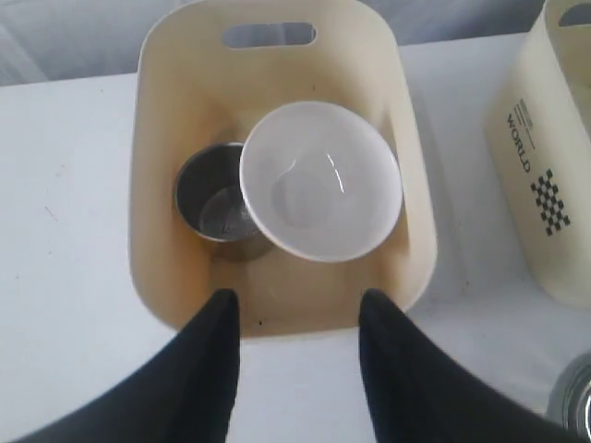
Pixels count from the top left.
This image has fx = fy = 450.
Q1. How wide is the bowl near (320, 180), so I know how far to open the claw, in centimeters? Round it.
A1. Just about 11 cm.

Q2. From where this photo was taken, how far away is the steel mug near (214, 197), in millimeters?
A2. That's 414 mm.

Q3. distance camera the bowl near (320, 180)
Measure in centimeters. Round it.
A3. I'd say 32 cm.

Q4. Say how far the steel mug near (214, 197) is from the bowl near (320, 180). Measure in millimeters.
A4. Just about 129 mm.

